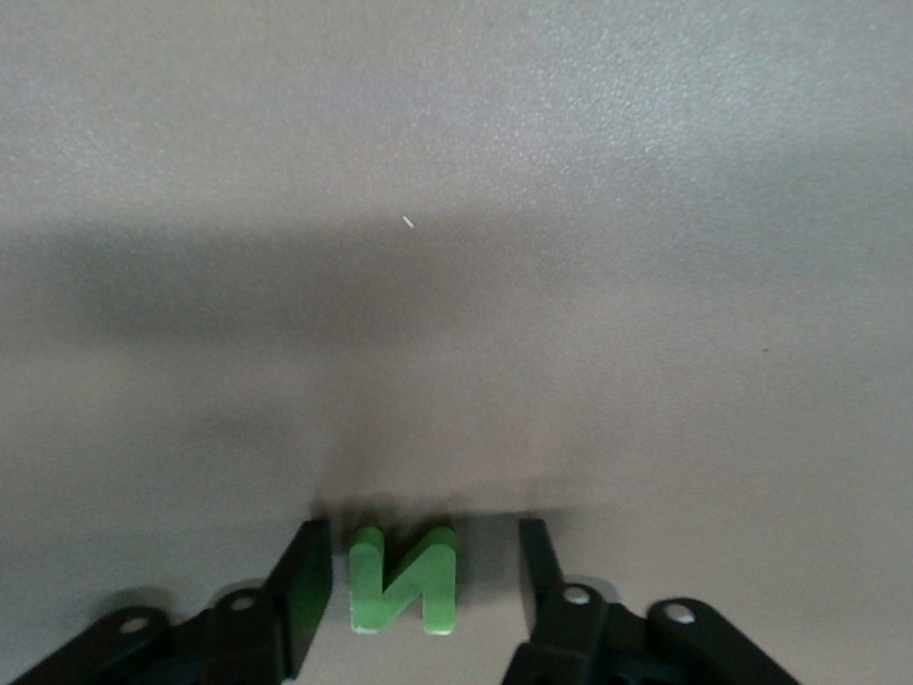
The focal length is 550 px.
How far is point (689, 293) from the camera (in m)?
0.14
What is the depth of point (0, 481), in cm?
14.8
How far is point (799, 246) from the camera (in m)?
0.14
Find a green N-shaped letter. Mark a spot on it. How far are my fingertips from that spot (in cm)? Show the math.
Where the fingertips would meet: at (423, 545), depth ≈ 16.4 cm
Green N-shaped letter: at (425, 574), depth ≈ 14.7 cm
Forward = object depth - fingertip depth = 14.7 - 16.4 = -1.7 cm
Right of the fingertips ≈ 0.2 cm
Down from the fingertips ≈ 0.2 cm
Distance = √(forward² + right² + down²) = √((-1.7)² + 0.2² + 0.2²) = 1.7 cm
